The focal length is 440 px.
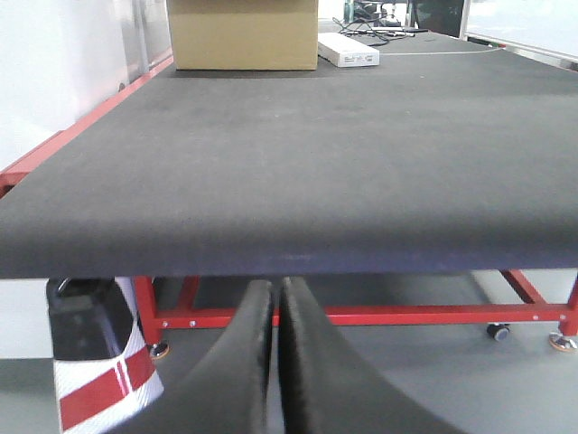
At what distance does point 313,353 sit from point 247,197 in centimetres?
51.1

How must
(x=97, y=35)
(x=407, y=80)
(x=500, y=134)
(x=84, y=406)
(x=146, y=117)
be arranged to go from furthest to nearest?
(x=407, y=80) → (x=97, y=35) → (x=146, y=117) → (x=500, y=134) → (x=84, y=406)

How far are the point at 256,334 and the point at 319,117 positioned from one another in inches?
33.50

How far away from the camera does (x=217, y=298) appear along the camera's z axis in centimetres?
157.0

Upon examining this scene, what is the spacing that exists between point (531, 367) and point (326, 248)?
111.5cm

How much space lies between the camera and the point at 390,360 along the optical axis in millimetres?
1345

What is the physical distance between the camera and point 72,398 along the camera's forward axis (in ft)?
2.322

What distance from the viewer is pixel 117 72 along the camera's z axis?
123.2 centimetres

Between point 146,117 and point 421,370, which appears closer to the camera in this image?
point 146,117

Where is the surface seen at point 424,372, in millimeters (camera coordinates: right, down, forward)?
(416, 507, 1298)

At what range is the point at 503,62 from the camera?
1482mm

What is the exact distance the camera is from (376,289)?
1664 mm

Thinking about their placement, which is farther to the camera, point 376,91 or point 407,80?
point 407,80

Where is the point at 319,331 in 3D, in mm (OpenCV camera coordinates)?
(8, 27, 89)

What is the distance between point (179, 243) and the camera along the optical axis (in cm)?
53.3

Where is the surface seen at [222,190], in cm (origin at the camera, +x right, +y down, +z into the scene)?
(-7.9, -1.0, 60.9)

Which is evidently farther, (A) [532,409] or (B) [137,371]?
(A) [532,409]

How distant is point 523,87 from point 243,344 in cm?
126.6

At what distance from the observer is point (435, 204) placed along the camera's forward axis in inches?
22.35

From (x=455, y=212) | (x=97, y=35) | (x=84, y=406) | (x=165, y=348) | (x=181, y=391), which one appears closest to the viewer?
(x=181, y=391)

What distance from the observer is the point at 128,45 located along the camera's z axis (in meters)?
1.335

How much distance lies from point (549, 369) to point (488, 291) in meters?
0.369

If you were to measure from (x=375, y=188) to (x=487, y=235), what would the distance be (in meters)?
0.149
